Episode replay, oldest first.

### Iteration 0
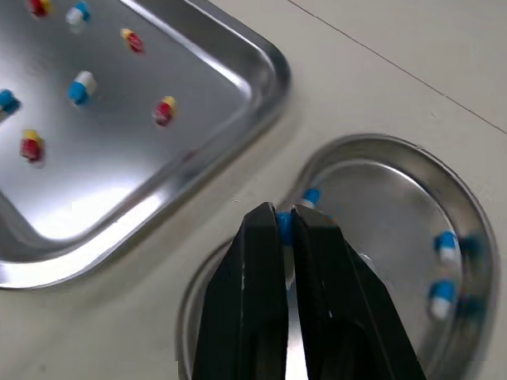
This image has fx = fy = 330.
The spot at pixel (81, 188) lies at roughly 18.8 centimeters from the camera.
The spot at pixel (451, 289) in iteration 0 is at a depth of 17.1 centimeters.
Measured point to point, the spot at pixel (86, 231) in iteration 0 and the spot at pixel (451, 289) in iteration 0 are 20.0 centimeters apart.

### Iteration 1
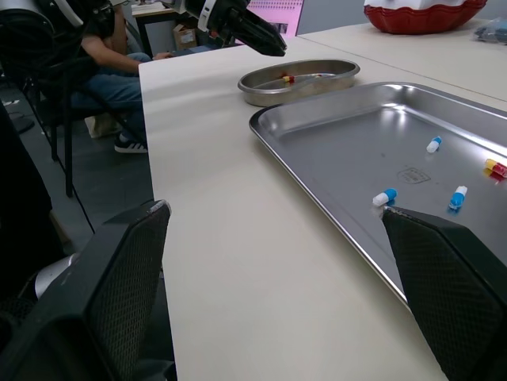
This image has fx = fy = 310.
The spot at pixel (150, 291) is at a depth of 8.0 centimeters.
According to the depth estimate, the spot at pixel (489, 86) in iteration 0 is 26.7 centimeters from the camera.
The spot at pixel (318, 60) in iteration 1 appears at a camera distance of 48.8 centimeters.
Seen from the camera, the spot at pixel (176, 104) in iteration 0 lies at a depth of 22.6 centimeters.
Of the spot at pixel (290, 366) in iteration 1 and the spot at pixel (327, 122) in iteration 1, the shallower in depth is the spot at pixel (290, 366) in iteration 1.
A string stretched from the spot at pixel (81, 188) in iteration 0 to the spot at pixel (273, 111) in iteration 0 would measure 12.1 centimeters.
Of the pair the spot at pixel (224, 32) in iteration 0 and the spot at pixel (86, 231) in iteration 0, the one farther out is the spot at pixel (224, 32) in iteration 0.
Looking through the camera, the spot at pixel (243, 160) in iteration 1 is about 30.5 centimeters away.
